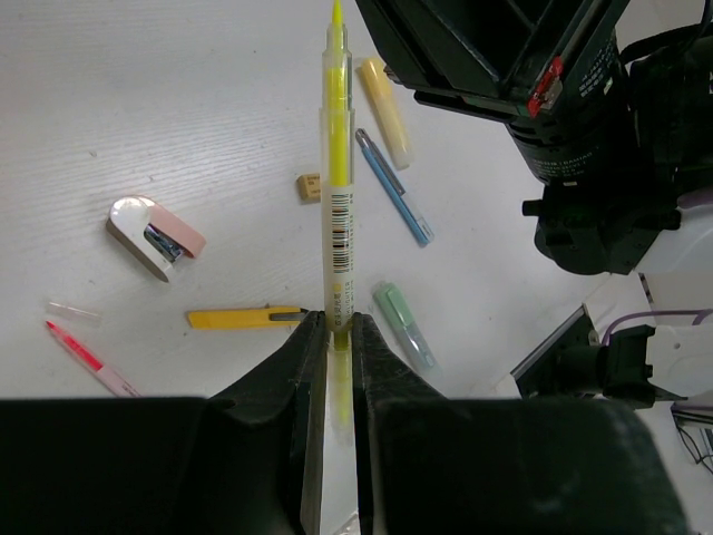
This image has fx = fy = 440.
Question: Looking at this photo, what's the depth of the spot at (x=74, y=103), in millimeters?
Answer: 311 mm.

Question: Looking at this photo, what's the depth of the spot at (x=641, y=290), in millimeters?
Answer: 762 mm.

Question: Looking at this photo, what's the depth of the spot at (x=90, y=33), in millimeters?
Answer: 323 mm.

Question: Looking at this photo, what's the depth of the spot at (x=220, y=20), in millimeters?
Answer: 384 mm.

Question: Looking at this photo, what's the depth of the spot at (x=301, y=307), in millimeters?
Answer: 393 mm.

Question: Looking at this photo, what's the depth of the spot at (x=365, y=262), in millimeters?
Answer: 439 mm.

